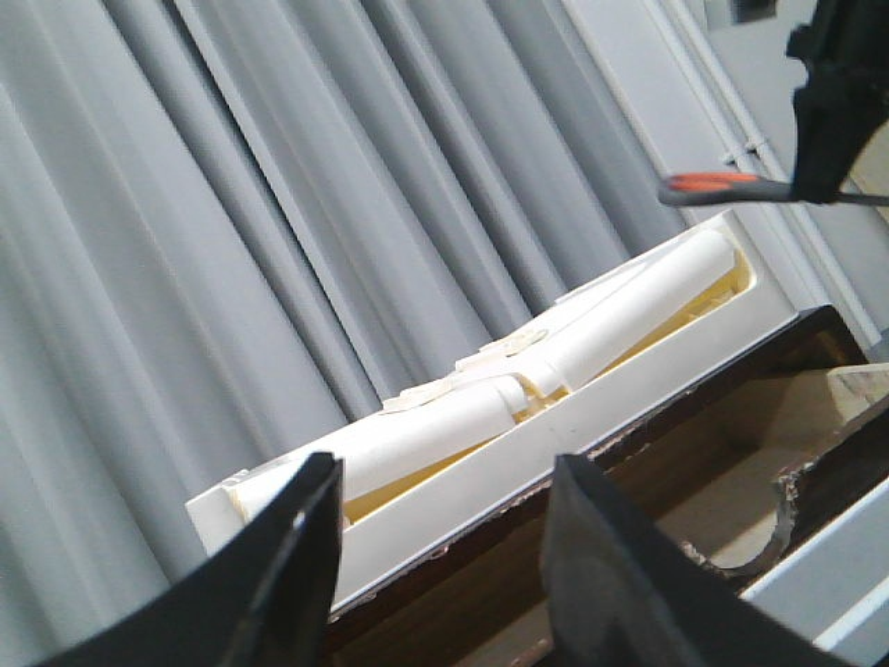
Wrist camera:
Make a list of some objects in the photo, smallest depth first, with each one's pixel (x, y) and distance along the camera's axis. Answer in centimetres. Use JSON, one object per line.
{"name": "white paper roll", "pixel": [377, 450], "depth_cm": 32.2}
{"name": "white paper roll", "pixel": [596, 339], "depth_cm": 35.7}
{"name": "brown open box", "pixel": [741, 466], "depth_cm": 42.7}
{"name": "grey curtain", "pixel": [231, 231], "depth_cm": 85.2}

